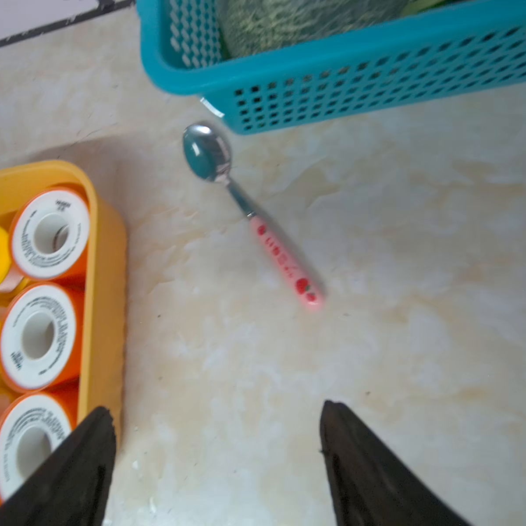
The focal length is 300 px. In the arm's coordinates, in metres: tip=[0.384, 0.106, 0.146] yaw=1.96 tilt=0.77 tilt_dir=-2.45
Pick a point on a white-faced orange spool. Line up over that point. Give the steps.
White-faced orange spool: pixel (42, 324)
Where the gripper would land: (270, 376)
Offset right in the picture ≈ -0.167 m
Offset up in the picture ≈ 0.034 m
Picture right, in the arm's axes = (cos(yaw), sin(yaw)) = (cos(1.96), sin(1.96)) = (-0.379, 0.925)
Picture up, in the arm's axes = (-sin(yaw), cos(yaw)) = (-0.925, -0.379)
Move = offset right × picture right + offset up × picture up = -0.167 × (-0.379, 0.925) + 0.034 × (-0.925, -0.379) = (0.032, -0.167) m
Target = tip + move = (0.384, 0.106) + (0.032, -0.167) = (0.416, -0.061) m
Distance to move = √(0.032² + (-0.167)²) = 0.170 m
Lined up before the move (within 0.02 m)? 0.170 ≥ 0.02, so no
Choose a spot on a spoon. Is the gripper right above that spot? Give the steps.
Spoon: pixel (206, 147)
Where the gripper would land: (270, 376)
Offset right in the picture ≈ -0.046 m
Offset up in the picture ≈ 0.172 m
Picture right, in the arm's axes = (cos(yaw), sin(yaw)) = (cos(1.96), sin(1.96)) = (-0.379, 0.925)
Picture up, in the arm's axes = (-sin(yaw), cos(yaw)) = (-0.925, -0.379)
Move = offset right × picture right + offset up × picture up = -0.046 × (-0.379, 0.925) + 0.172 × (-0.925, -0.379) = (-0.142, -0.108) m
Target = tip + move = (0.384, 0.106) + (-0.142, -0.108) = (0.242, -0.002) m
Distance to move = √((-0.142)² + (-0.108)²) = 0.178 m
Lined up (within 0.02 m)? 0.178 ≥ 0.02, so no
